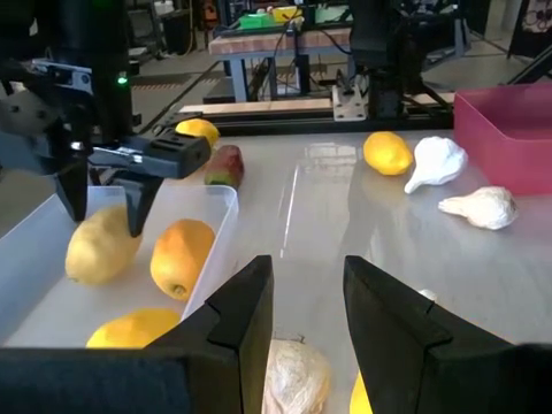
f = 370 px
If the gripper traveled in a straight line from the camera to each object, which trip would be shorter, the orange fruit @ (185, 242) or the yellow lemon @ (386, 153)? The orange fruit.
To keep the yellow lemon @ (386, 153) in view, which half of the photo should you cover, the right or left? Left.
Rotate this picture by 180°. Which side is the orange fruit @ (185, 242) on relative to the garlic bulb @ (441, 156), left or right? Right.
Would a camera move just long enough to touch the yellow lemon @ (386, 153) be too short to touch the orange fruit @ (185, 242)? No.
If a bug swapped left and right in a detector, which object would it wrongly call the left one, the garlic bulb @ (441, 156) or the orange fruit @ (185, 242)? The garlic bulb.
